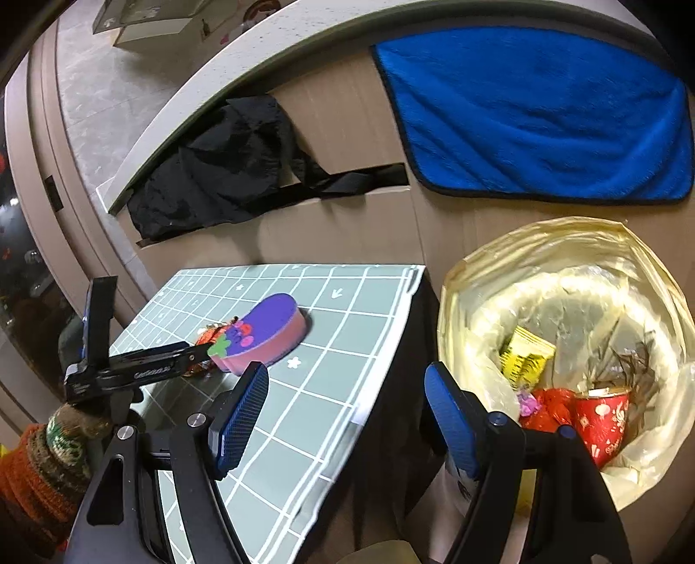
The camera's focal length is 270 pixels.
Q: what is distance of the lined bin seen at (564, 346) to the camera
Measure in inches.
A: 8.6 in.
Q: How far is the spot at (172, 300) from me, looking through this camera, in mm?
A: 477 mm.
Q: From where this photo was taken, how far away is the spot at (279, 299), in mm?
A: 288 mm.
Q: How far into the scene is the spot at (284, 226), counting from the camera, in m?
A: 0.369 m.
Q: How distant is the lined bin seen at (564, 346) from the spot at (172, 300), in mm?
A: 660 mm.
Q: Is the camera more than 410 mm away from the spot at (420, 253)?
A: No.
